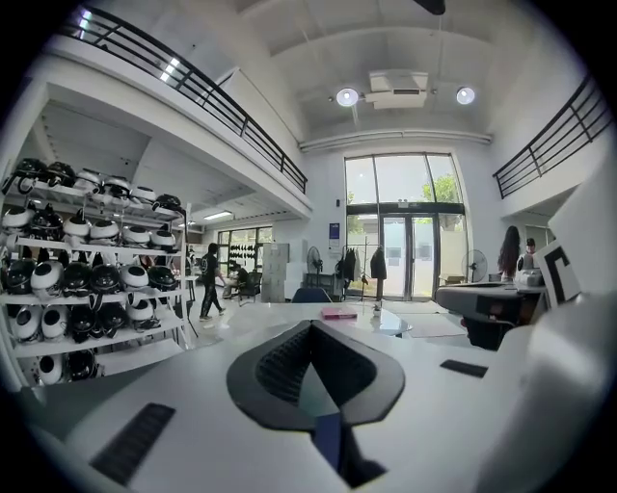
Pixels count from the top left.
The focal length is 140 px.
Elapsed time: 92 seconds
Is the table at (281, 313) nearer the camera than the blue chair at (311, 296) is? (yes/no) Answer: yes
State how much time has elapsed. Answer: The elapsed time is 92 seconds.
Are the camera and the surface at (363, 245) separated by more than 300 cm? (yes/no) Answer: yes
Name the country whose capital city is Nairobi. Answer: Nairobi is the capital of Kenya.
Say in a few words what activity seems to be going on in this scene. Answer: Unclear; gripper idle near a table
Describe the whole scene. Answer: A wide fisheye view shows a bright, high-ceilinged room with white walls, railed upper levels and tall glass doors at the back. Shelves on the left hold rows of black and white helmet-like objects, and a person in dark clothes is walking nearby. A gripper fills the foreground, with a pale table and a pink item beyond it.
